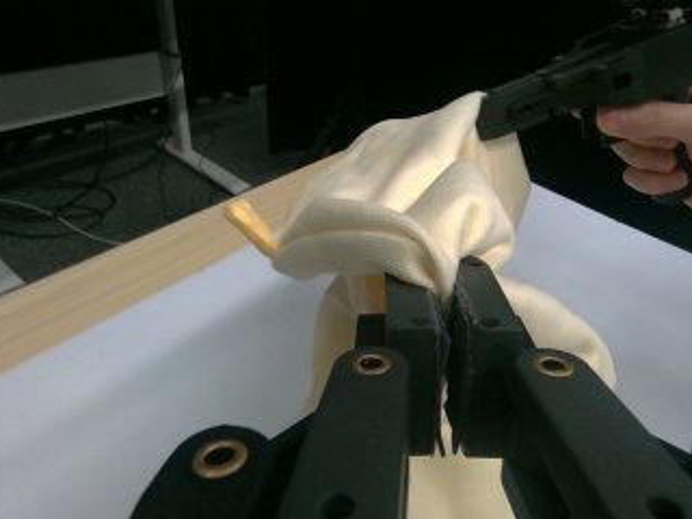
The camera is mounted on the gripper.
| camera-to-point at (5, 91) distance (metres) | 1.41 |
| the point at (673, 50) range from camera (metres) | 0.22 |
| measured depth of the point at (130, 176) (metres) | 1.76 |
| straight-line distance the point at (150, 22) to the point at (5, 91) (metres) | 0.47 |
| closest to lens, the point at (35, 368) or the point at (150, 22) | point at (35, 368) |
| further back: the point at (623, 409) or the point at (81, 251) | point at (81, 251) |
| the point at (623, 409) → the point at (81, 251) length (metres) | 1.62 |
